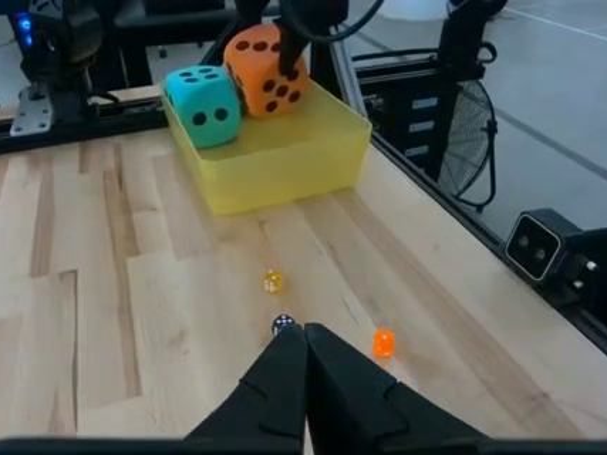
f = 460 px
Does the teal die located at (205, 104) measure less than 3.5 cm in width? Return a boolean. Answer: false
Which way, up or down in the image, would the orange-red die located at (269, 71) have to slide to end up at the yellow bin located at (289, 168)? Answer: down
